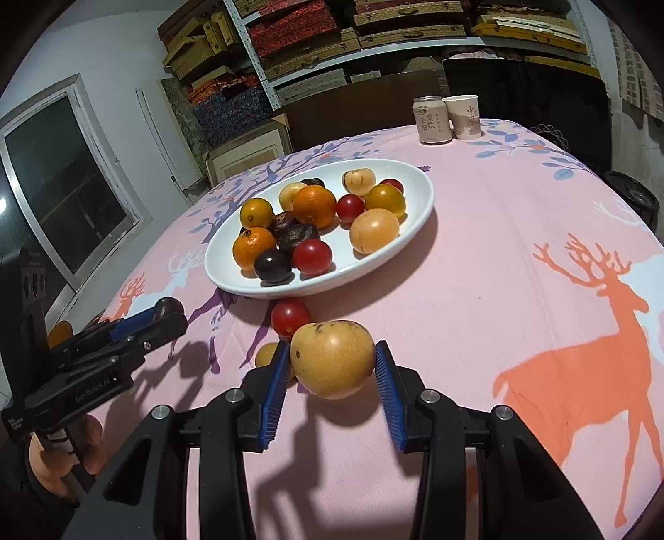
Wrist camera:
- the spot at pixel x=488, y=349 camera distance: 5 inches
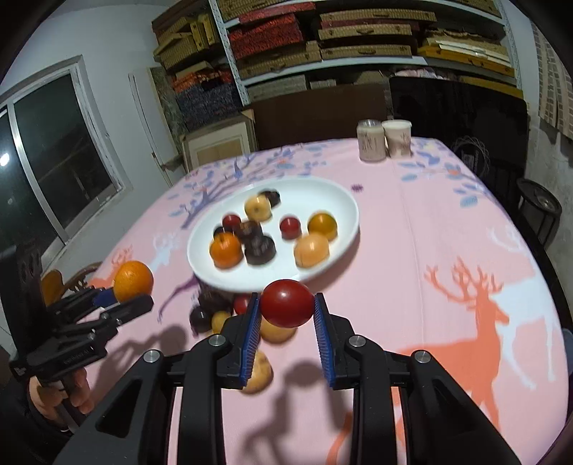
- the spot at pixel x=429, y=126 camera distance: 35 inches
